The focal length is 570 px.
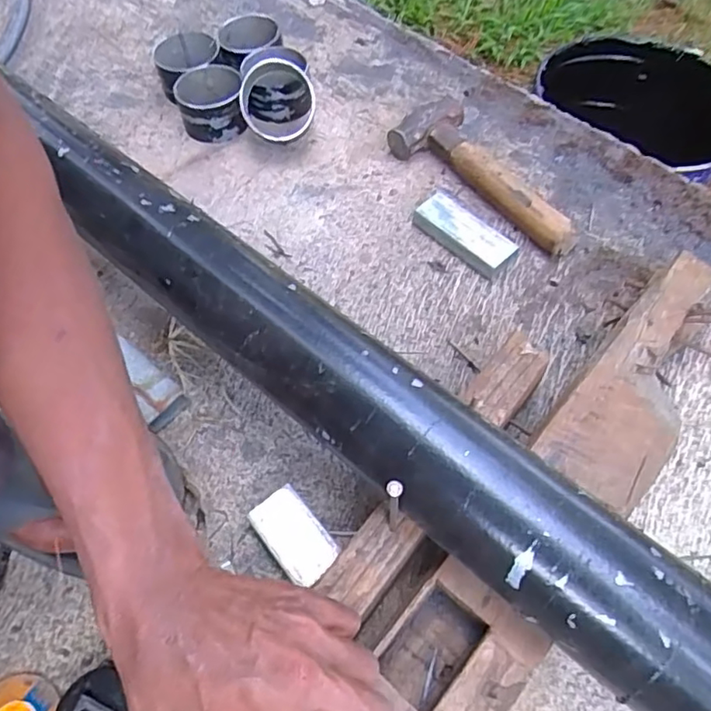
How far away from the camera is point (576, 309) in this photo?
1.637 ft

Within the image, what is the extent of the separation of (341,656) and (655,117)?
92.3 cm

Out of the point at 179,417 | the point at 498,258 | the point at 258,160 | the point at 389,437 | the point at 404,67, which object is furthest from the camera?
the point at 404,67

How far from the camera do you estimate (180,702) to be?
24.5 cm

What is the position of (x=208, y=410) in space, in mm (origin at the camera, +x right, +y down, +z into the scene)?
(-119, 45, 466)

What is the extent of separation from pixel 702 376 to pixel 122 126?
63.3 cm

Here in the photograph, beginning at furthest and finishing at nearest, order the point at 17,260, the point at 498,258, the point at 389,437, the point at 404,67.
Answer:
the point at 404,67
the point at 498,258
the point at 389,437
the point at 17,260

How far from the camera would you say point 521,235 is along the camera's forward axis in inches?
21.08

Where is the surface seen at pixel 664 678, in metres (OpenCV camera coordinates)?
(0.138, 0.144, 0.256)

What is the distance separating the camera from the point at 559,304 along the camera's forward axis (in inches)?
19.76

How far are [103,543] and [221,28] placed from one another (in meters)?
0.634

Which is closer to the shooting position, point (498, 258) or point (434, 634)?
point (434, 634)

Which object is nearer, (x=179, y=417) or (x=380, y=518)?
(x=380, y=518)

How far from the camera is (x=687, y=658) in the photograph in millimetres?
251

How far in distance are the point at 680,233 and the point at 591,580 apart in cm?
39.3

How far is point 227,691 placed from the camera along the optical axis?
0.790ft

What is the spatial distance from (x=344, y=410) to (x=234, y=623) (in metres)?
0.123

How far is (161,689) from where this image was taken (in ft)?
0.812

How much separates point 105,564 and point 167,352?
252mm

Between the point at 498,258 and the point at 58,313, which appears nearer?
the point at 58,313

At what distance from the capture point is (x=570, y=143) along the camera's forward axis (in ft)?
1.937

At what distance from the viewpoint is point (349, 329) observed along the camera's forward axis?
1.165ft

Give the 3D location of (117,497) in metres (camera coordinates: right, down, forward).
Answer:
(-0.109, 0.065, 0.263)
